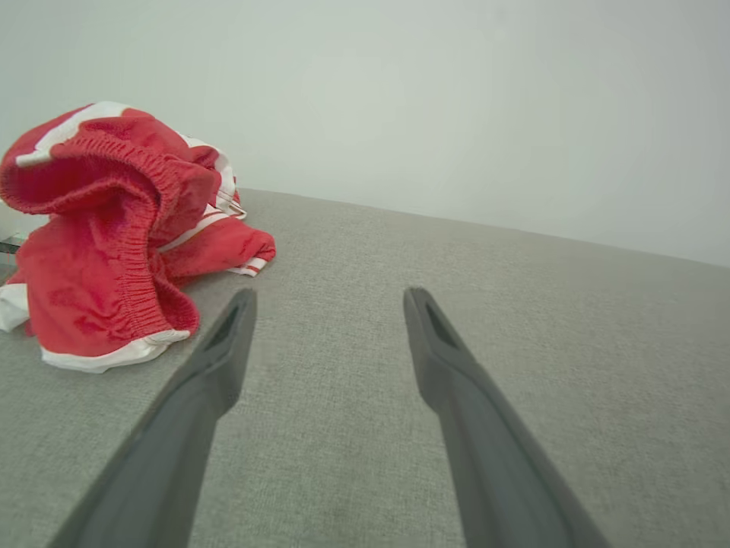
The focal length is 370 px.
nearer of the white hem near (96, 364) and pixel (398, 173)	The white hem near (96, 364).
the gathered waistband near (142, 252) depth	198 mm.
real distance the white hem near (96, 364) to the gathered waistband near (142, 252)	69 mm.
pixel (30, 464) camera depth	164 mm.
